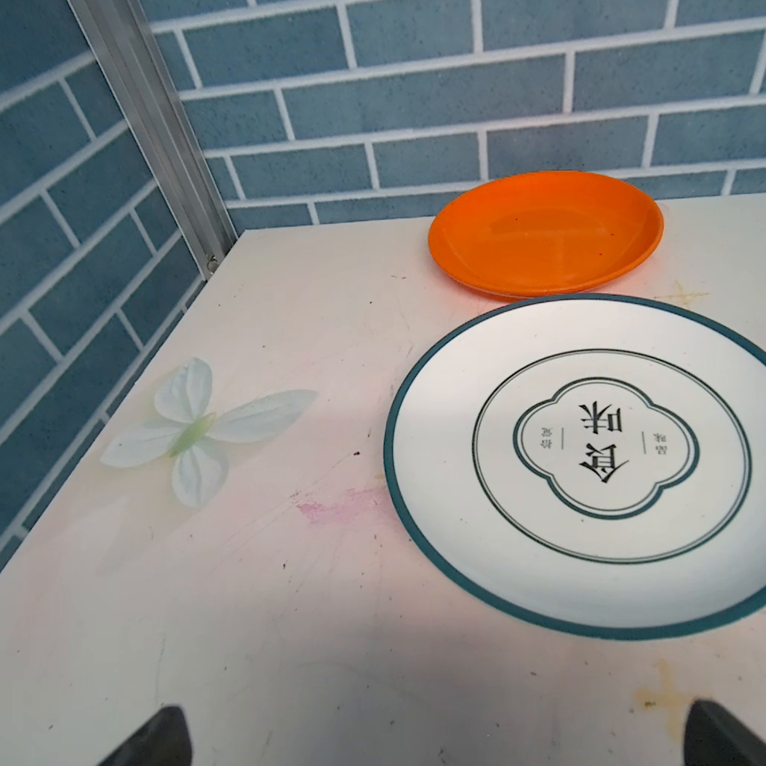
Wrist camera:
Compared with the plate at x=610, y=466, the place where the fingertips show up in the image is lower.
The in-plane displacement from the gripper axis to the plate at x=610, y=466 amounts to 3 inches to the right and 1 inch down.
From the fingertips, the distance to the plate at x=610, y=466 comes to 6 inches.
